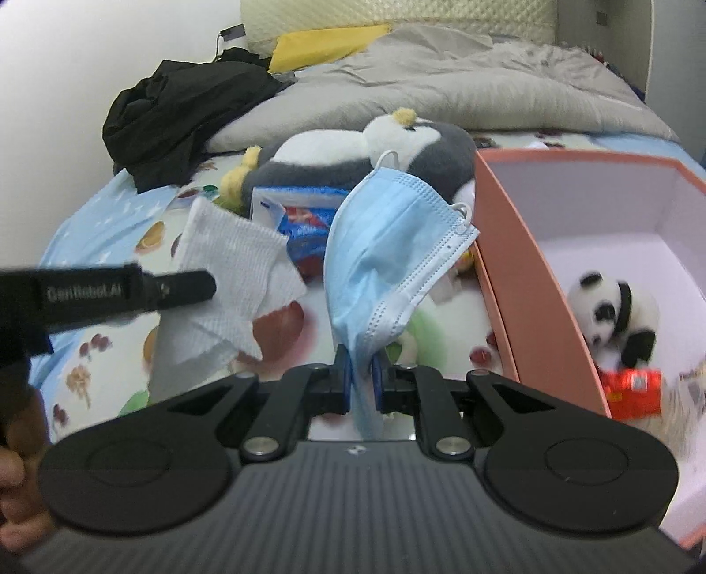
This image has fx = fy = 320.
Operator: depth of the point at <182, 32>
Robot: ~1.488 metres
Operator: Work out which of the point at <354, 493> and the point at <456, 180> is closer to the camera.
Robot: the point at <354, 493>
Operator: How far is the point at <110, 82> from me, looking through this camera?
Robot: ~1.068 metres
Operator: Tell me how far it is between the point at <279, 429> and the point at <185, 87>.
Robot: ~0.817 metres
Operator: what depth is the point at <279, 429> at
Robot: ~0.062 metres
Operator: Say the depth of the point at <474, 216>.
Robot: ~0.326 metres
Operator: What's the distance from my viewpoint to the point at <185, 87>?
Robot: ~0.604 metres
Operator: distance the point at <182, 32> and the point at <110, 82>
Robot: ~0.764 metres
